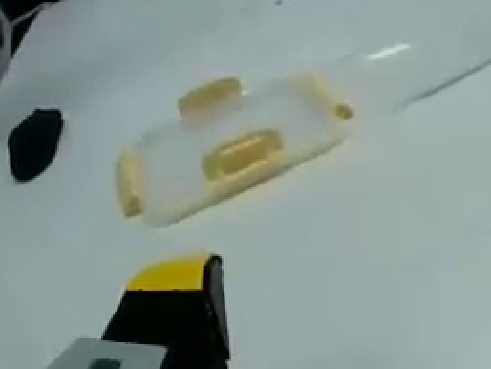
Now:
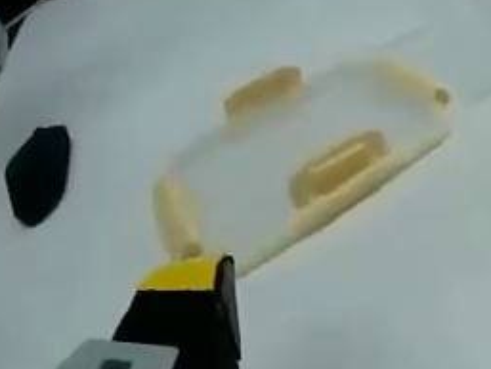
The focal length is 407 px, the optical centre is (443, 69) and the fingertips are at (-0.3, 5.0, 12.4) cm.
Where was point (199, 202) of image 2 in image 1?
[145, 174]
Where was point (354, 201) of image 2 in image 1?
[257, 181]
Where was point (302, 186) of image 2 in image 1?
[213, 164]
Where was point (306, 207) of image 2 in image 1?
[216, 180]
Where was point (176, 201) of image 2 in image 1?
[129, 173]
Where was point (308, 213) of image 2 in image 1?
[218, 185]
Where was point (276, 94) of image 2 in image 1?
[217, 99]
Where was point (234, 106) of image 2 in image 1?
[185, 105]
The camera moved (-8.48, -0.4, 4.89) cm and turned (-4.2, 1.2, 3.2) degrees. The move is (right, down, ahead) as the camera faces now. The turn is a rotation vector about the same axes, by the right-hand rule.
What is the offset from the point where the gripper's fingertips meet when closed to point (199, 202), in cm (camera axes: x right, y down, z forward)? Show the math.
In image 1: (145, 174)
Lens distortion: too large to triangulate
Depth by eye ≈ 20.6 cm
Right of the camera ≈ -14.9 cm
Down from the camera ≈ 8.1 cm
Offset = (right, down, depth) − fingertips = (-14.9, 8.1, 20.6) − (-0.3, 5.0, 12.4) = (-14.6, 3.1, 8.2) cm
Would the fingertips close on that exact spot? no
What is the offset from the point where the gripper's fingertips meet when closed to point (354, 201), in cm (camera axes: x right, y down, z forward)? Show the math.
In image 1: (257, 181)
Lens distortion: too large to triangulate
Depth by eye ≈ 20.9 cm
Right of the camera ≈ -4.9 cm
Down from the camera ≈ 7.2 cm
Offset = (right, down, depth) − fingertips = (-4.9, 7.2, 20.9) − (-0.3, 5.0, 12.4) = (-4.6, 2.2, 8.5) cm
Would the fingertips close on that exact spot? no
